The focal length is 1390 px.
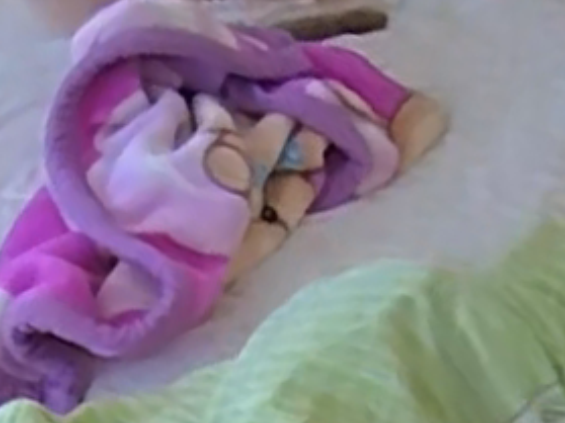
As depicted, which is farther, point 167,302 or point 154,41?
point 154,41

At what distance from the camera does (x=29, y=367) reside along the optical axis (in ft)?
4.388

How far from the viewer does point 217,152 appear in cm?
149.0

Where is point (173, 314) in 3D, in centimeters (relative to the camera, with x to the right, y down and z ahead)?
(-10.4, 9.8, 131.1)

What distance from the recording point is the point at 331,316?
0.999m

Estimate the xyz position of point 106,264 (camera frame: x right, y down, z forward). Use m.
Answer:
(-0.184, 0.055, 1.439)

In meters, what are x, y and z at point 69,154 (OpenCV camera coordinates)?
(-0.235, -0.063, 1.517)

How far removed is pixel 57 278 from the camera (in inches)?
52.45

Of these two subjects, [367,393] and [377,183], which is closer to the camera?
[367,393]

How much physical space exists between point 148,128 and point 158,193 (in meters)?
0.101

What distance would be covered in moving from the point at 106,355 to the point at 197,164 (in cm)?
27.7

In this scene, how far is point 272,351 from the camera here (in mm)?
998

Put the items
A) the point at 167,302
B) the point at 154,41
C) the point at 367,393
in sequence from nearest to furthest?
1. the point at 367,393
2. the point at 167,302
3. the point at 154,41

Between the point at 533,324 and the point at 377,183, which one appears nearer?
the point at 533,324

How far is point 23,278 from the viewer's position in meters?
1.347

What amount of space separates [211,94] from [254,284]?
0.258 m

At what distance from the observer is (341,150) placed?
160.8 cm

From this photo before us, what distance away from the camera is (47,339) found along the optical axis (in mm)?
1328

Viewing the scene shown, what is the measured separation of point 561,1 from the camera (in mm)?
1975

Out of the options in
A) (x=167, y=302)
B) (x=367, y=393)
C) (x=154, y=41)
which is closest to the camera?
(x=367, y=393)

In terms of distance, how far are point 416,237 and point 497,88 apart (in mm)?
347

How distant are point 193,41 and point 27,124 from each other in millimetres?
308

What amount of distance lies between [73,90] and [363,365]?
0.700 meters
